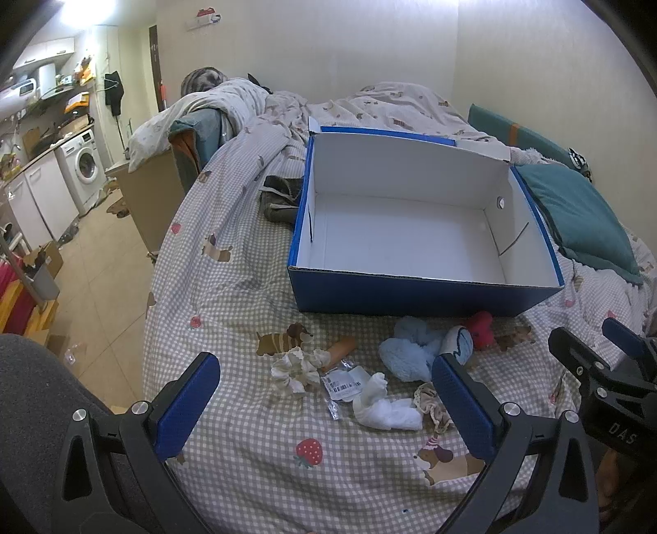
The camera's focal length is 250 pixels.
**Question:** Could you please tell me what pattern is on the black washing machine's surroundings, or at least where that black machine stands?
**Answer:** The washing machine is white, not black, and it stands beside the white cabinets in the kitchen area.

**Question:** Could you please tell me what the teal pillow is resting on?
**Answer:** The bed

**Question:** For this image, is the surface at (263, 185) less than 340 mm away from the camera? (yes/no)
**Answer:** No

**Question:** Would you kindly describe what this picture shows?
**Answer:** An open, empty blue box with a white interior sits on a bed with checked bedding among small soft items, with gripper jaws in the foreground and a kitchen area in the background.

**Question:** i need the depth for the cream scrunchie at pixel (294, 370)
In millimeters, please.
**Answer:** 215

